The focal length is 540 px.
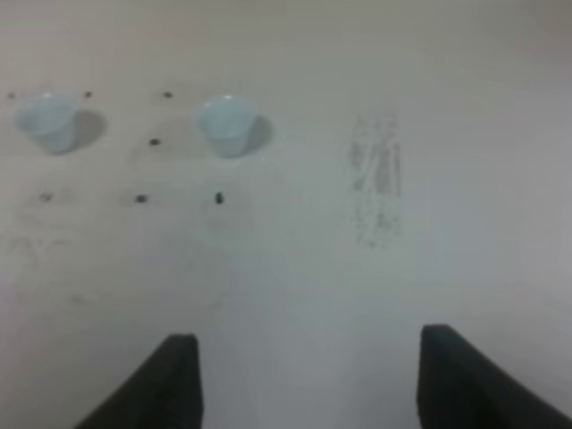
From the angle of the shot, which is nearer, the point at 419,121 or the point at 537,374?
the point at 537,374

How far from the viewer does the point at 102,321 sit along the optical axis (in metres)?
0.401

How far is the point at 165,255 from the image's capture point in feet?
1.429

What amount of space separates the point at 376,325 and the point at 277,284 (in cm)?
8.0

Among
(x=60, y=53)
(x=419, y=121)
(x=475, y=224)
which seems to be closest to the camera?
(x=475, y=224)

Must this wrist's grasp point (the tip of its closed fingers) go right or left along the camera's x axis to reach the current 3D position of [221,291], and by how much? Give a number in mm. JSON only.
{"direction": "left", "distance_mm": 53}

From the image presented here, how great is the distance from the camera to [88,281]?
424mm

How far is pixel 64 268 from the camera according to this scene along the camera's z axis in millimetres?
433

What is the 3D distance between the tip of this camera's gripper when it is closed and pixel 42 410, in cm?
5.4

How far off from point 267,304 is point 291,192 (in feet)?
0.368

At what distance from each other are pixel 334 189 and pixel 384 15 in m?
0.279

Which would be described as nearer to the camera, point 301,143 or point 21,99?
point 301,143

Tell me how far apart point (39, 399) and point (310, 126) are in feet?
1.484

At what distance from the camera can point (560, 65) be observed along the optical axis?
560 millimetres

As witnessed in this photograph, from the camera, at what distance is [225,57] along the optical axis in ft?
1.970

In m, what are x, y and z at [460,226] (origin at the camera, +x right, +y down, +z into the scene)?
(0.142, 0.007, 0.436)

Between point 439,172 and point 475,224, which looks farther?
point 439,172

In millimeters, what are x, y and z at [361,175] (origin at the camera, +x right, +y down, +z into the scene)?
(69, -38, 477)

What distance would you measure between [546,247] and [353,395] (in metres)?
0.195

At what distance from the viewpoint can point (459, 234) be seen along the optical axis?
0.431m

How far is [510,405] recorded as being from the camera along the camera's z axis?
10.9 centimetres

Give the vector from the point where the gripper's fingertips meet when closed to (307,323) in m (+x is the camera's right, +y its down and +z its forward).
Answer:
(0.012, 0.046, 0.269)

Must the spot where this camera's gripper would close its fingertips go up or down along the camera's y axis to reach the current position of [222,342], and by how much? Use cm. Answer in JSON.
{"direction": "down", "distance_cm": 5.8}

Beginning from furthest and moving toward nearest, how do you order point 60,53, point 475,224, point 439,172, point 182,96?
point 60,53
point 182,96
point 439,172
point 475,224

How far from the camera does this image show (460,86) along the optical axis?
546 millimetres

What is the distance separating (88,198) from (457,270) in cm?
31.7

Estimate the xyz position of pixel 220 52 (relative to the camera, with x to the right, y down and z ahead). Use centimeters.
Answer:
(-7.1, -18.6, 60.7)
